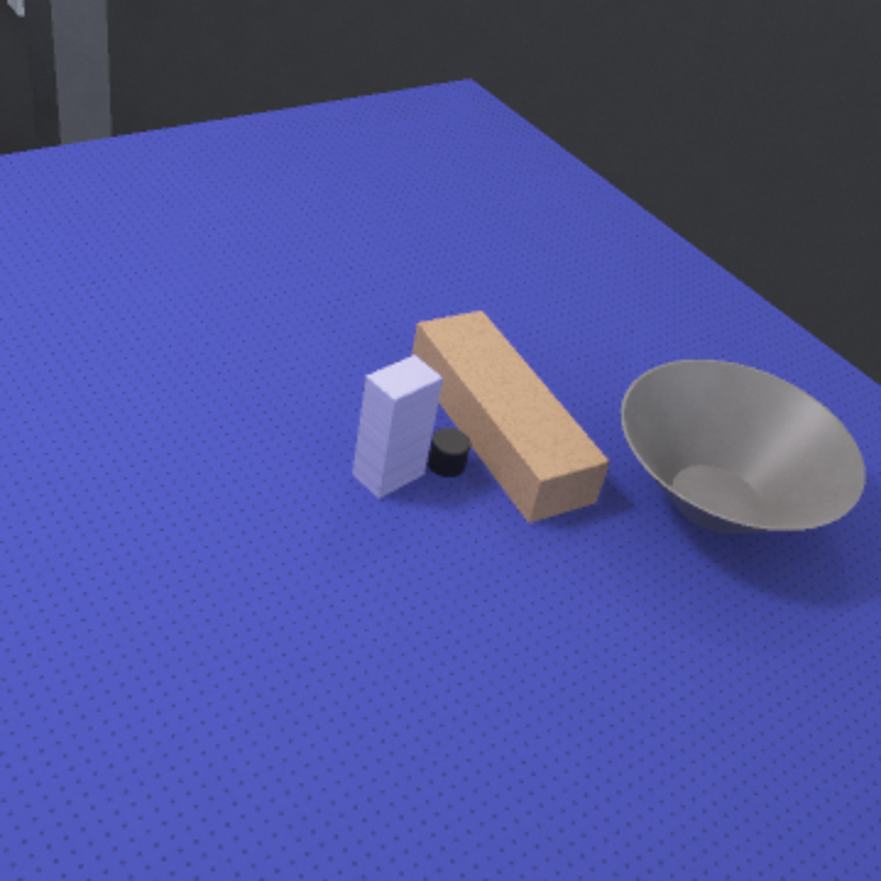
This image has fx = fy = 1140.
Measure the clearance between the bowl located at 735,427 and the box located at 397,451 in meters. 0.124 meters
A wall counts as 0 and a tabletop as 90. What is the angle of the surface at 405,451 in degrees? 0°
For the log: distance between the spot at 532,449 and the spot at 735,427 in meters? 0.171 meters
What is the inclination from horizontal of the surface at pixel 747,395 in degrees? 49°
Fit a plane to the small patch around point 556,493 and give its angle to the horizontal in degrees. 90°
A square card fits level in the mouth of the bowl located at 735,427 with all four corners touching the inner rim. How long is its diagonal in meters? 0.164 meters
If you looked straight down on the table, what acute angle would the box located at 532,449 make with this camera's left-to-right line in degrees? 62°
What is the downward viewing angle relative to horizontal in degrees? 42°
